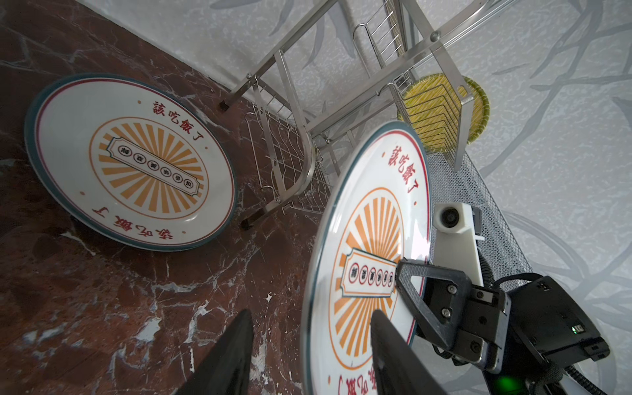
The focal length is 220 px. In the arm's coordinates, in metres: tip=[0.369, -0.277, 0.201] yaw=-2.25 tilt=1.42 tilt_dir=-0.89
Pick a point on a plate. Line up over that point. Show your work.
Plate: pixel (130, 161)
Going straight down, the gripper lands at: (313, 324)
Gap right in the image: about -0.091 m
Gap up in the image: about 0.170 m
Image right, in the arm's axes = (cos(yaw), sin(yaw)) = (cos(-2.25), sin(-2.25)) = (-0.628, -0.778)
Image up, in the arm's axes = (-sin(yaw), cos(yaw)) = (0.778, -0.628)
Move = gap right * image right + gap up * image up = -0.091 * (-0.628, -0.778) + 0.170 * (0.778, -0.628) = (0.189, -0.036) m
New position = tip + move = (0.369, -0.277) + (0.189, -0.036) = (0.558, -0.313) m
Distance to move = sqrt(0.189^2 + (-0.036)^2) = 0.192 m
Lined up already (within 0.02 m)? 0.192 >= 0.02, so no
